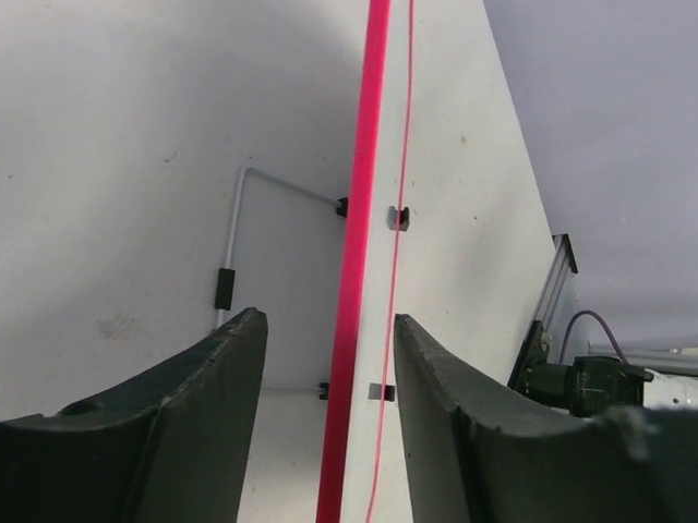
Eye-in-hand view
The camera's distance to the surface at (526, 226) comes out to 28.6 in.
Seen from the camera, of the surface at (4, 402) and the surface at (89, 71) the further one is the surface at (89, 71).
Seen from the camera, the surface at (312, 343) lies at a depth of 14.5 in.
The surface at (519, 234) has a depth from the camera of 27.7 in.
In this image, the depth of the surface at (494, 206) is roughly 25.1 in.
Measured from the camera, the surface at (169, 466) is 2.8 in away.
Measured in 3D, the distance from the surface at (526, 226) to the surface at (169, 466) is 28.5 in.
